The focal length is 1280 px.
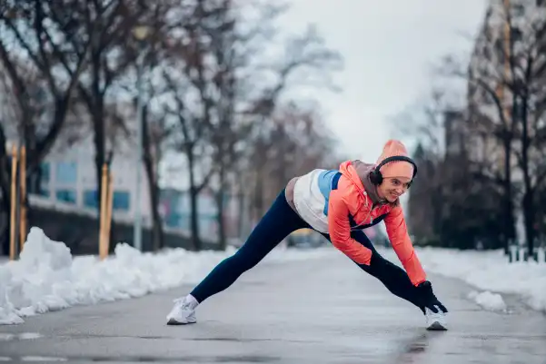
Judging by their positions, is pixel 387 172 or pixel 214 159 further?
pixel 214 159

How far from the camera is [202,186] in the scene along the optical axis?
4847cm

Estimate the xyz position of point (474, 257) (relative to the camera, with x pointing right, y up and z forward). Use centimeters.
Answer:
(689, -258, 4384)

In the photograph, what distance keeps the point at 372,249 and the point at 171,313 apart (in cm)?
170

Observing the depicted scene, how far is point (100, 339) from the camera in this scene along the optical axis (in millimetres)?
8688

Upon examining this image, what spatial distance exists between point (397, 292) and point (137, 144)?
27.1 metres

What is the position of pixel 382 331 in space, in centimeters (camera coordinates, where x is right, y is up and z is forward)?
(83, -114, 973)

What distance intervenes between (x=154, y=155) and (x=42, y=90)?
28.6 ft

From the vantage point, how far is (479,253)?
173ft

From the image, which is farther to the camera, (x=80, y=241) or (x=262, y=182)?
(x=262, y=182)

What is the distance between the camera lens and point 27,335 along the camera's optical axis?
29.3ft

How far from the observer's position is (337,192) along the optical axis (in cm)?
865

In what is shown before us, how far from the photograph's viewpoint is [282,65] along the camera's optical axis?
45.1 meters

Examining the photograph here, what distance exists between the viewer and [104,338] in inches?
348

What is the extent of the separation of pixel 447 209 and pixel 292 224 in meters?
60.0

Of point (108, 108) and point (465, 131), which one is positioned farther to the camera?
point (465, 131)

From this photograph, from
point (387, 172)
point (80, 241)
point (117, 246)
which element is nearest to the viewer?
point (387, 172)

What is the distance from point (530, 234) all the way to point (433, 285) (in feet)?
59.8

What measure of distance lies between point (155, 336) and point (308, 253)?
57.7 meters

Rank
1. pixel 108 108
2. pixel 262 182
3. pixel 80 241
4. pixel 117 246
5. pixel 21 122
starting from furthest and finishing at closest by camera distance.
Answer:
pixel 262 182
pixel 80 241
pixel 108 108
pixel 21 122
pixel 117 246

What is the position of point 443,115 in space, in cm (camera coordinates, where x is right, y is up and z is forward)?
(901, 350, 6769)

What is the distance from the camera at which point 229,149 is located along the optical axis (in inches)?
1934

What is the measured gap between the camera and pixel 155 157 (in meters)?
50.0
